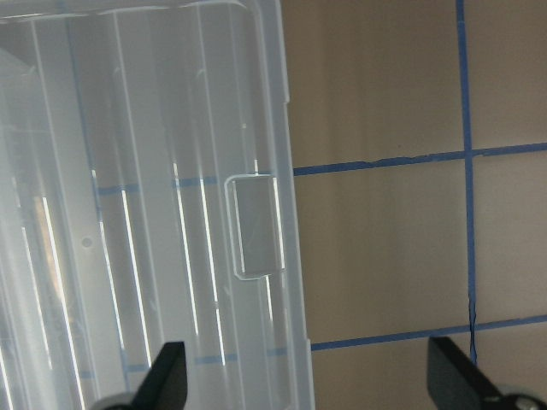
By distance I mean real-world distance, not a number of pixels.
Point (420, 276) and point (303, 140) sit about 238 mm from each other.
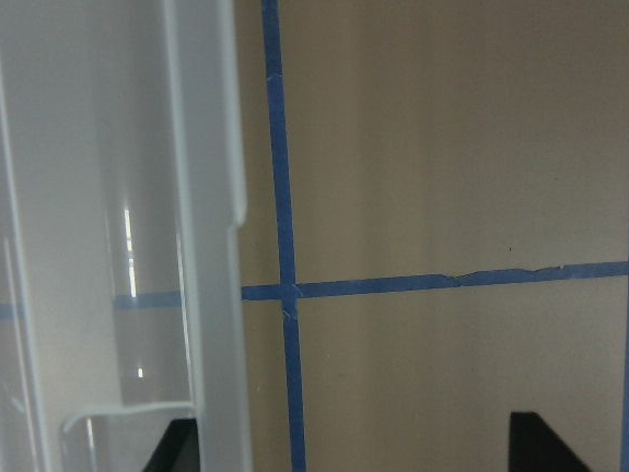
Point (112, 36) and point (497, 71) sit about 238 mm from each other.
